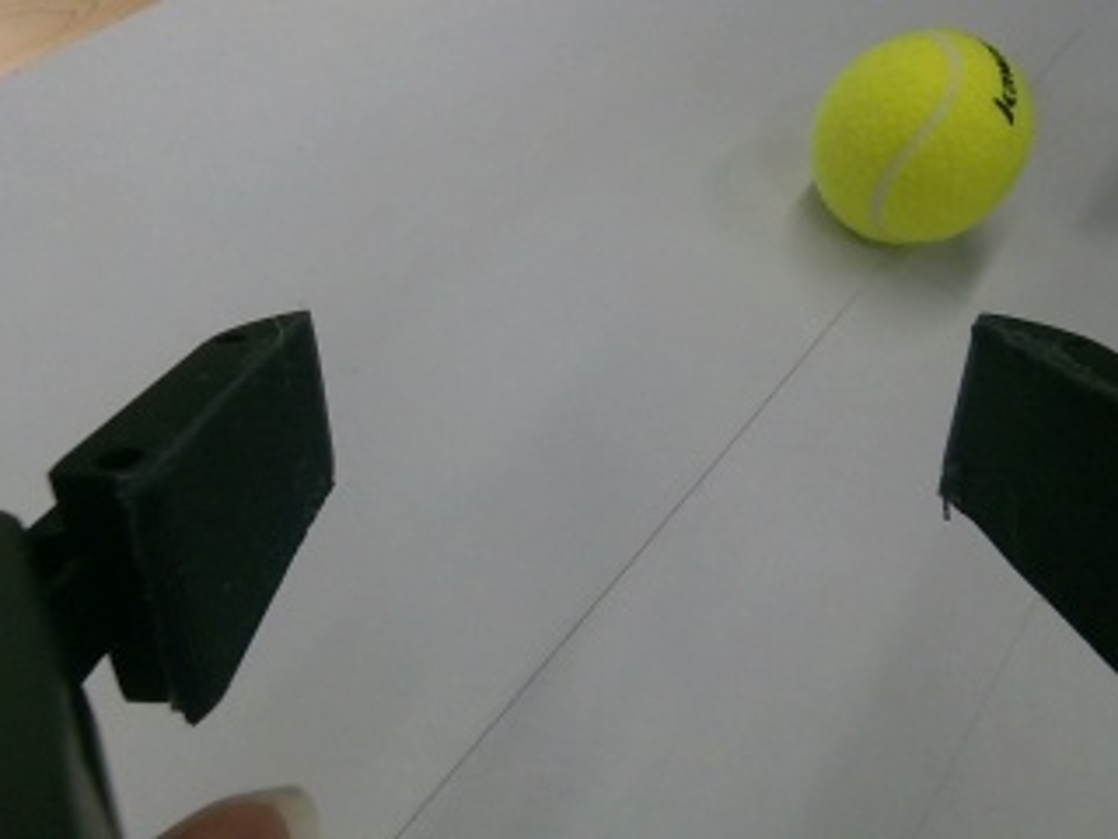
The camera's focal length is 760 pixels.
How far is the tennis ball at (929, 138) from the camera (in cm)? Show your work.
Actual span: about 6.2 cm
Edge pixels: (815, 138), (1028, 138)
Span in pixels = 1028 - 815 = 213 px
Distance from the camera = focal length * actual span / span in pixels = 760 * 6.2 / 213 = 22.1 cm
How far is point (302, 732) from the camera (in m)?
0.175
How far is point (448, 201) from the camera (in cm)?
26.8
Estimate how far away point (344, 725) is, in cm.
17.6
